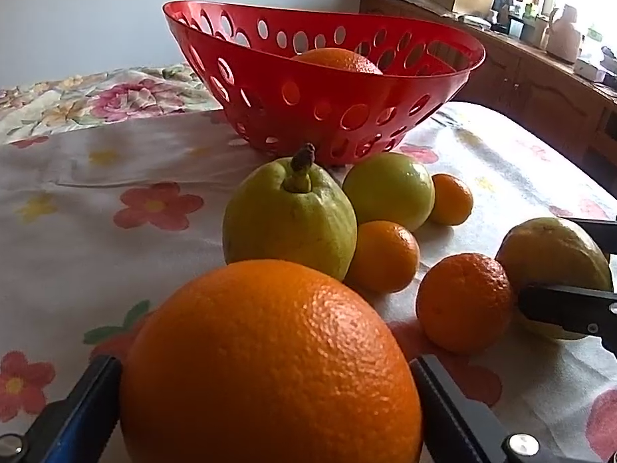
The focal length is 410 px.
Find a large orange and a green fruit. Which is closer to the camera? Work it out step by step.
Large orange: at (269, 399), depth ≈ 7.4 cm
Green fruit: at (288, 210), depth ≈ 14.6 cm
Comparison: 7.4 < 14.6
Closer to the camera: large orange
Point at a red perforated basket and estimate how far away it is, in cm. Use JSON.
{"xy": [280, 102], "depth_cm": 22.6}
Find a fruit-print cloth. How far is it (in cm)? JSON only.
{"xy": [14, 261], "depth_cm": 19.6}
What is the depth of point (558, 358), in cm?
16.8
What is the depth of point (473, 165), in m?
0.316
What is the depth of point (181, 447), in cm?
7.6
